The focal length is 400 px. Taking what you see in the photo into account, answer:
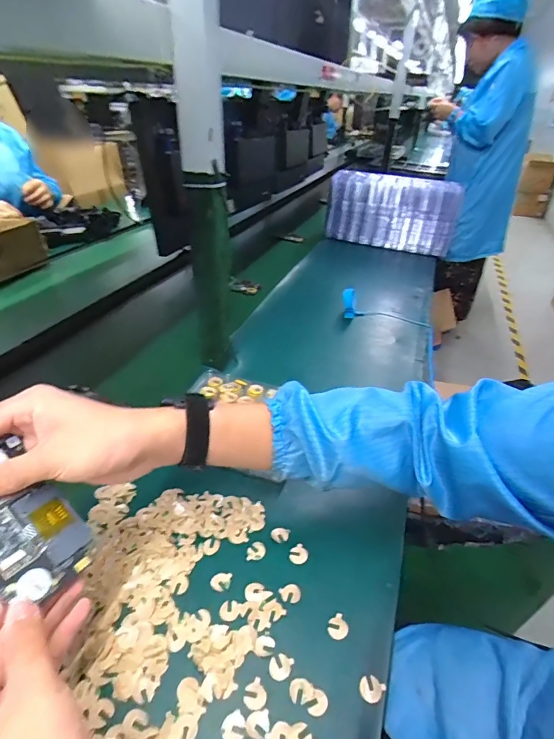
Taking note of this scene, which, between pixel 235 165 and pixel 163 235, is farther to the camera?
pixel 235 165

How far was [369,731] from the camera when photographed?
308 millimetres

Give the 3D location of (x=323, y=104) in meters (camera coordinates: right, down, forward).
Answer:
(0.212, -1.217, 1.841)

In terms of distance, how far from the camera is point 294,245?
1.309 m

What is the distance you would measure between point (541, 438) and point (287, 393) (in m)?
0.201

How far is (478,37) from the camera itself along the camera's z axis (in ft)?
5.822

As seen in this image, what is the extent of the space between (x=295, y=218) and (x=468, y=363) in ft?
4.379

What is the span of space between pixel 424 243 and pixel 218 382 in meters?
0.990

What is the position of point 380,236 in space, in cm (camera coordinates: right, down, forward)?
(33.9, -43.4, 131.6)

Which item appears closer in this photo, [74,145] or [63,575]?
[63,575]

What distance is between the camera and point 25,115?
2.037 meters

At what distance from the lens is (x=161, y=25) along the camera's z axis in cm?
41.5

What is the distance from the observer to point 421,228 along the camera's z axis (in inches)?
50.30

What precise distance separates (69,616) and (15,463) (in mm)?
120

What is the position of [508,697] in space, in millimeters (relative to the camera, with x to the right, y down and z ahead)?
(244, 346, 423)

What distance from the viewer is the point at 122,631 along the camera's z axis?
0.347 metres

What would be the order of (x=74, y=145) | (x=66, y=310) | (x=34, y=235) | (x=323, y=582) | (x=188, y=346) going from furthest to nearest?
(x=74, y=145) > (x=66, y=310) > (x=34, y=235) > (x=188, y=346) > (x=323, y=582)

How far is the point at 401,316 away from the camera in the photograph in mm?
902

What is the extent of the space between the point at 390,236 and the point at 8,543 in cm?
128.9

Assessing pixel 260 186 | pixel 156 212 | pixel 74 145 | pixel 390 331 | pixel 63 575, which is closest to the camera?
pixel 63 575

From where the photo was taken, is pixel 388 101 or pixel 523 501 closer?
pixel 523 501

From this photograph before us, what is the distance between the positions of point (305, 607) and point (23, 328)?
3.411ft

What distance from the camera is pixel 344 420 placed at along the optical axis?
35.9 centimetres
